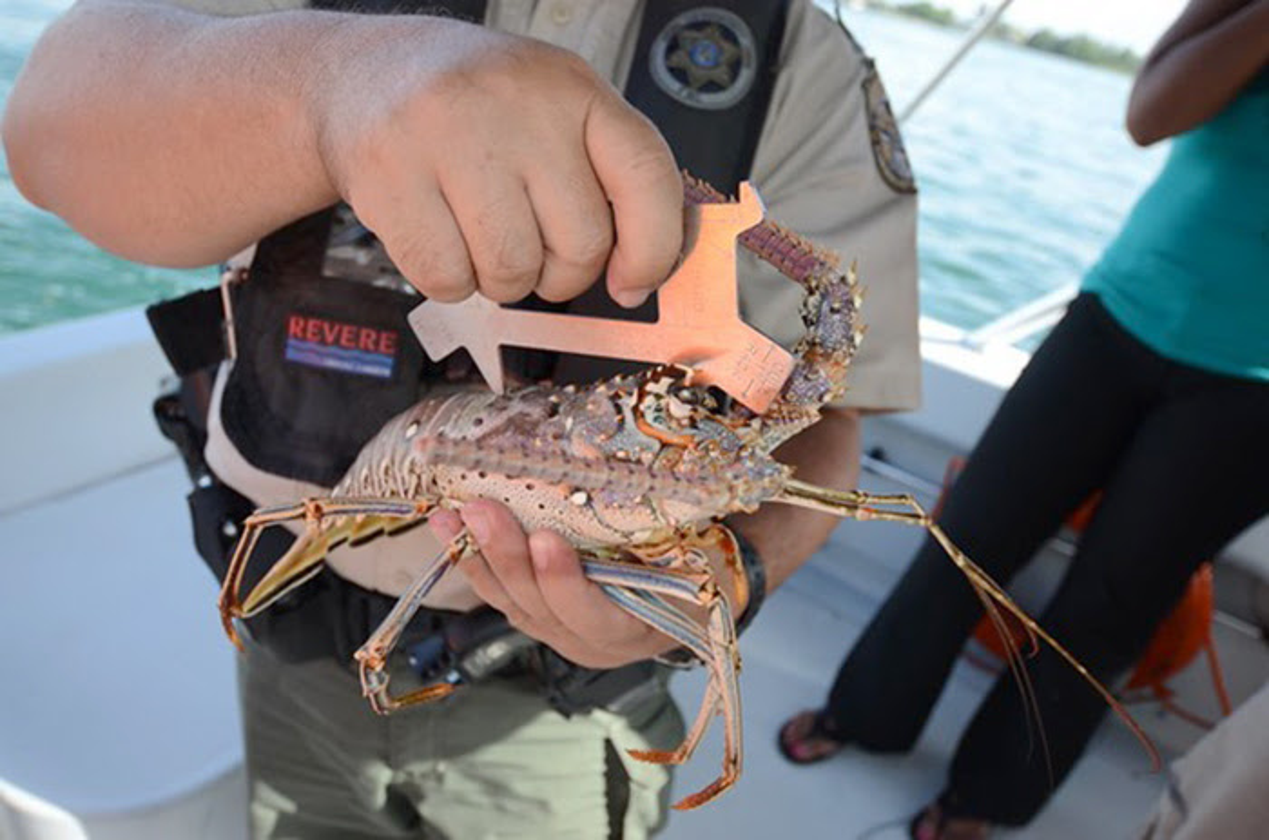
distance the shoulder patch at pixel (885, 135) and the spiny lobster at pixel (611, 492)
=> 26.1 centimetres.
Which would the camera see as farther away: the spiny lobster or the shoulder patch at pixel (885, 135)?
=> The shoulder patch.
